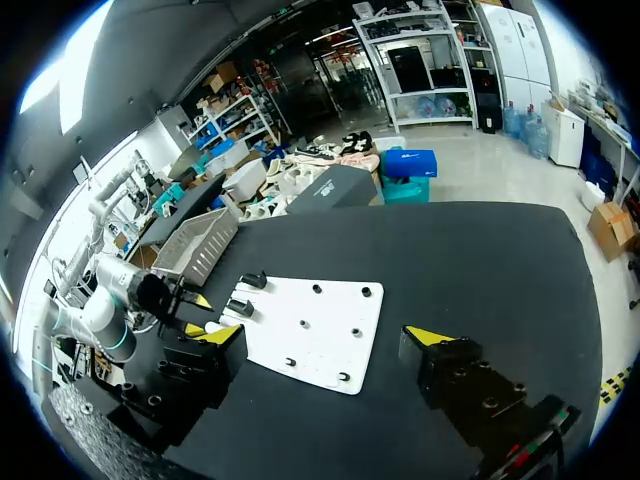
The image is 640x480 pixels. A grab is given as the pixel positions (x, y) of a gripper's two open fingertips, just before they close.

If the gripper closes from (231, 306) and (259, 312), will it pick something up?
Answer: Yes

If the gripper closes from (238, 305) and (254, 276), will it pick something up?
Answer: No

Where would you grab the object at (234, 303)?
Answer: [[232, 324], [249, 294]]

